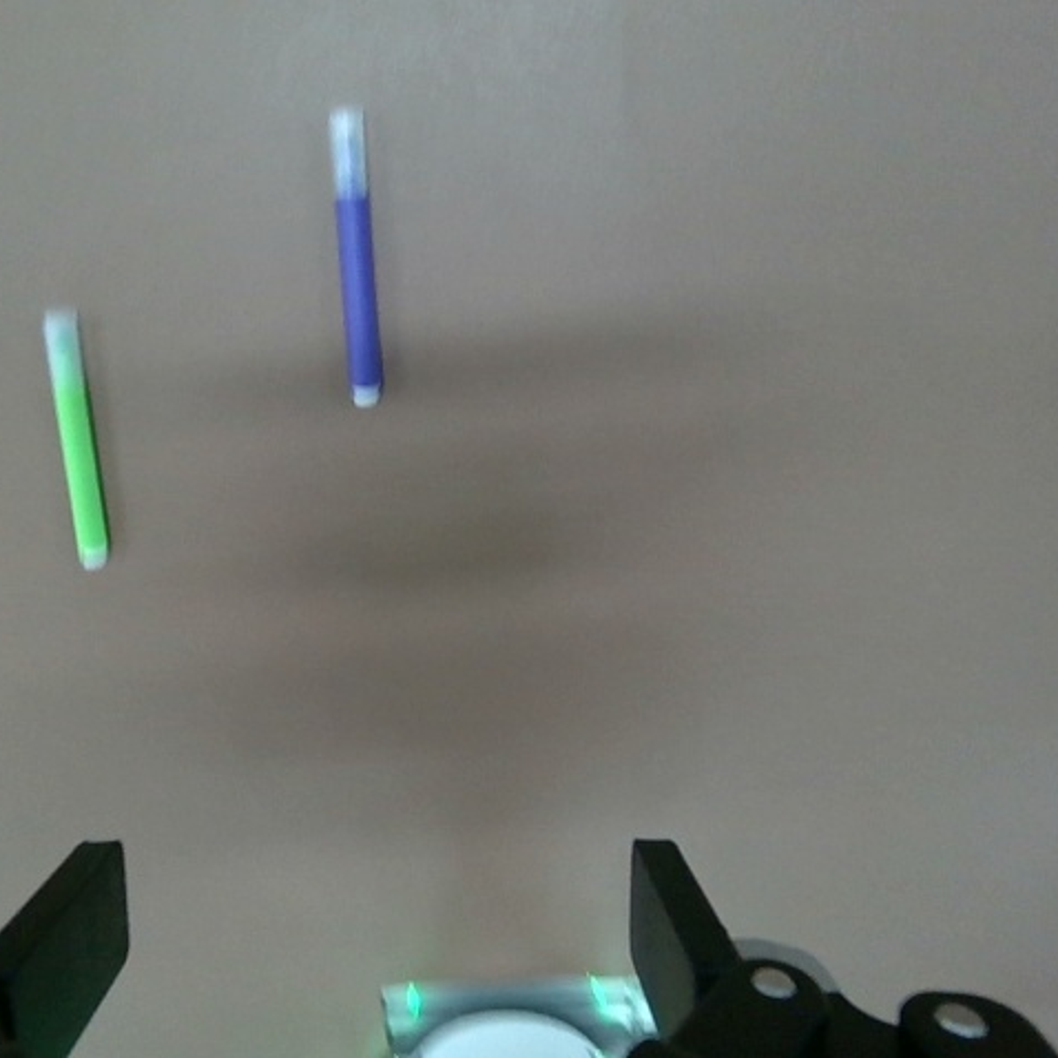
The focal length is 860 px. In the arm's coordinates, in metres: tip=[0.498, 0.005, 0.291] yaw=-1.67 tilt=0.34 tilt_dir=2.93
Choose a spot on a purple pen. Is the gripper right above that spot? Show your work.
Purple pen: at (361, 260)
Spot straight below the gripper: (434, 413)
Offset right in the picture ≈ -0.033 m
Offset up in the picture ≈ 0.077 m
Picture right, in the arm's axes = (cos(yaw), sin(yaw)) = (cos(-1.67), sin(-1.67)) = (-0.099, -0.995)
Picture up, in the arm's axes = (-sin(yaw), cos(yaw)) = (0.995, -0.099)
Move = offset right × picture right + offset up × picture up = -0.033 × (-0.099, -0.995) + 0.077 × (0.995, -0.099) = (0.080, 0.025) m
Target = tip + move = (0.498, 0.005) + (0.080, 0.025) = (0.578, 0.030) m
Length of the move = √(0.080² + 0.025²) = 0.084 m
Lined up (within 0.02 m)? 0.084 ≥ 0.02, so no
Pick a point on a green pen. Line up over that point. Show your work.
Green pen: at (76, 439)
Spot straight below the gripper: (434, 413)
Offset right in the picture ≈ -0.187 m
Offset up in the picture ≈ -0.010 m
Picture right, in the arm's axes = (cos(yaw), sin(yaw)) = (cos(-1.67), sin(-1.67)) = (-0.099, -0.995)
Picture up, in the arm's axes = (-sin(yaw), cos(yaw)) = (0.995, -0.099)
Move = offset right × picture right + offset up × picture up = -0.187 × (-0.099, -0.995) + (-0.010) × (0.995, -0.099) = (0.009, 0.187) m
Target = tip + move = (0.498, 0.005) + (0.009, 0.187) = (0.507, 0.192) m
Length of the move = √(0.009² + 0.187²) = 0.187 m
Lined up to begin with (within 0.02 m)? 0.187 ≥ 0.02, so no
